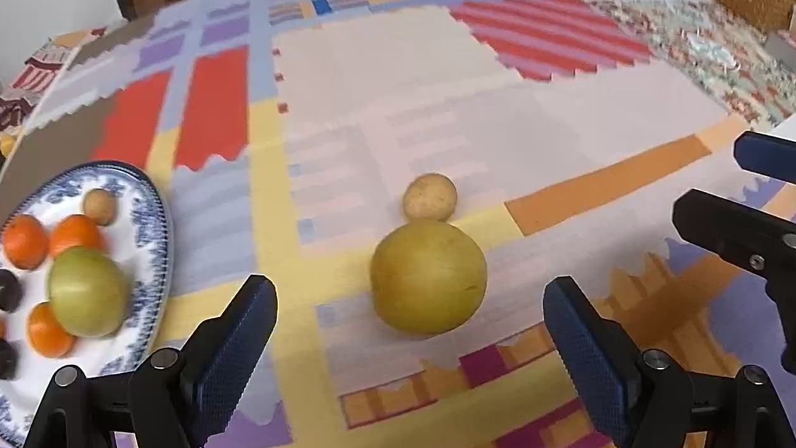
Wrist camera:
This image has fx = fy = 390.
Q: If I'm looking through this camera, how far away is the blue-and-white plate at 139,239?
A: 7.5 in
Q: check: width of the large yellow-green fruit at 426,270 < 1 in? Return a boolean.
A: False
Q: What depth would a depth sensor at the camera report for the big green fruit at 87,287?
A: 5.2 in
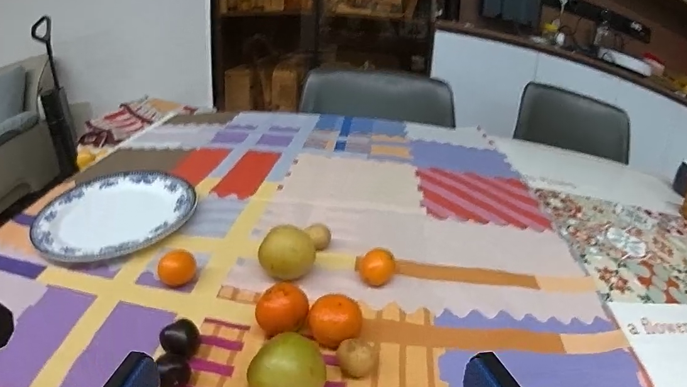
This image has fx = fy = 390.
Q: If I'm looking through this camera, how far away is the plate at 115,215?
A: 17.2 in
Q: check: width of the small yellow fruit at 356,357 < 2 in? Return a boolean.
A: True
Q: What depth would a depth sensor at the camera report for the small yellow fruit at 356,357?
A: 9.9 in
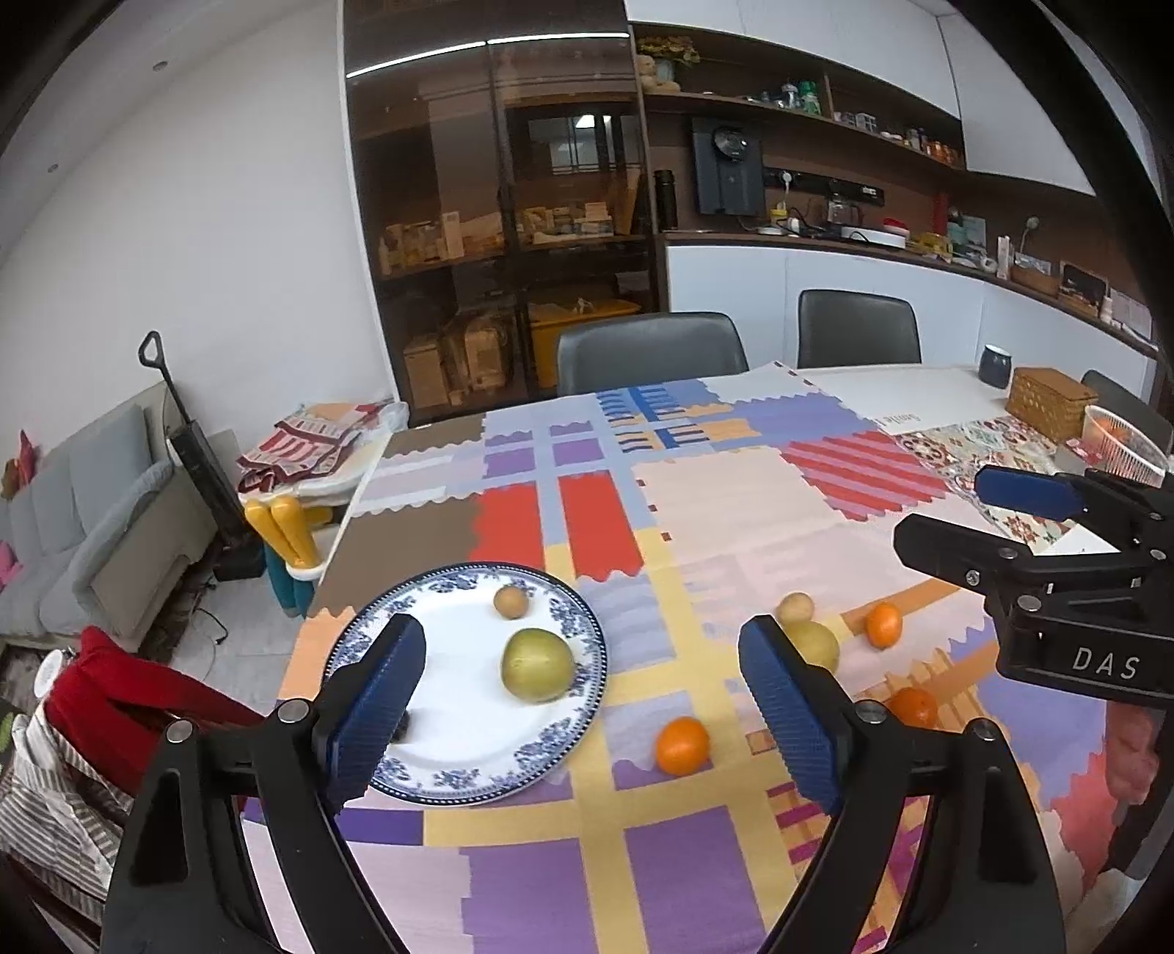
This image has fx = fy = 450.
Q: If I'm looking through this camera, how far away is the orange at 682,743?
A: 8.8 in
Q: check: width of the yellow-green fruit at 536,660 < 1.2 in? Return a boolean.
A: False
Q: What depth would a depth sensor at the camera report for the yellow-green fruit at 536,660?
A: 10.4 in
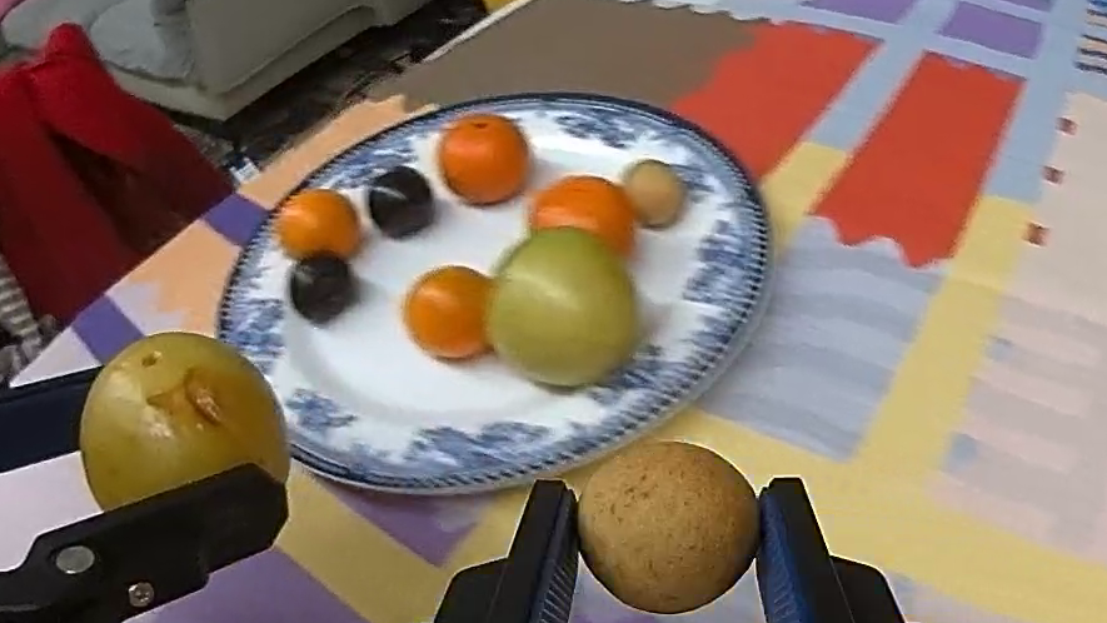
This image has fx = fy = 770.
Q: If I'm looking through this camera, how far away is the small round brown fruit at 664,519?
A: 4.2 in
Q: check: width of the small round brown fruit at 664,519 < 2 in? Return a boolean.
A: True
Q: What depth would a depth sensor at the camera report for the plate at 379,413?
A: 9.5 in
